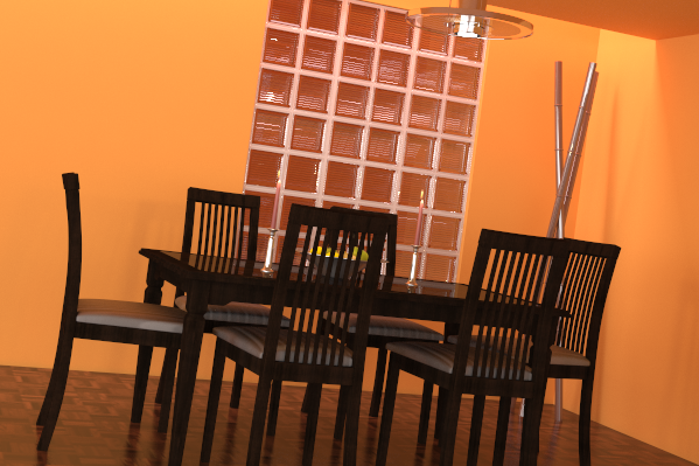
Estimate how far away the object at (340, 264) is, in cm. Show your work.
Edges: (302, 259), (366, 264)
Actual size ≈ 21.1 cm
Apparent size = √((366 - 302)² + (264 - 259)²) = 64 px
Focal length ≈ 1030 px
Distance = focal length × actual size / apparent size = 1030 × 21.1 / 64 = 339.6 cm
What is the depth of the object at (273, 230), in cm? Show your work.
Edges: (280, 170), (264, 272)
Actual size ≈ 32.0 cm
Apparent size = √((280 - 264)² + (272 - 170)²) = 103 px
Distance = focal length × actual size / apparent size = 1030 × 32.0 / 103 = 320.0 cm
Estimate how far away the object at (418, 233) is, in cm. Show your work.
Edges: (424, 193), (410, 288)
Actual size ≈ 32.6 cm
Apparent size = √((424 - 410)² + (288 - 193)²) = 96 px
Distance = focal length × actual size / apparent size = 1030 × 32.6 / 96 = 349.8 cm
